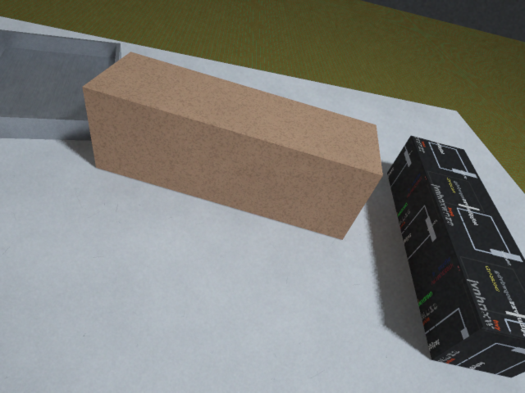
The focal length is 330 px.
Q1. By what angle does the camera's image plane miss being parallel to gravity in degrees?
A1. 43

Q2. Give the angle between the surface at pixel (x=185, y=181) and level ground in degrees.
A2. 90

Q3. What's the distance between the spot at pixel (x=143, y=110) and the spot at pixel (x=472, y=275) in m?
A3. 0.234

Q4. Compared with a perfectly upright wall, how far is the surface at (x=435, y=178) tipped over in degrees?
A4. 90

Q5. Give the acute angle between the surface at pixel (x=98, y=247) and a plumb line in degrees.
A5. 90

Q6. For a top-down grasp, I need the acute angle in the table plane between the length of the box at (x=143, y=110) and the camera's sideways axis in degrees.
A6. 11

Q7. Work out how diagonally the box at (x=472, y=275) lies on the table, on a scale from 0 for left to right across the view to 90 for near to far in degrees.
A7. 83

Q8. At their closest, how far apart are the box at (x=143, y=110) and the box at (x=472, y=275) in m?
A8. 0.051

